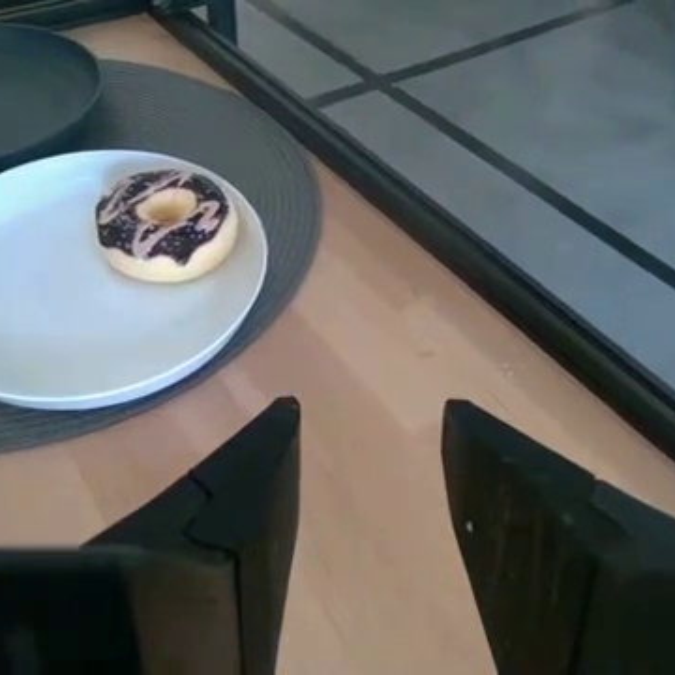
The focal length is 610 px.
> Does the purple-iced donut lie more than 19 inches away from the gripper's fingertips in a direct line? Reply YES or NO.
NO
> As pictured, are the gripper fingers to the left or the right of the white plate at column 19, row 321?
right
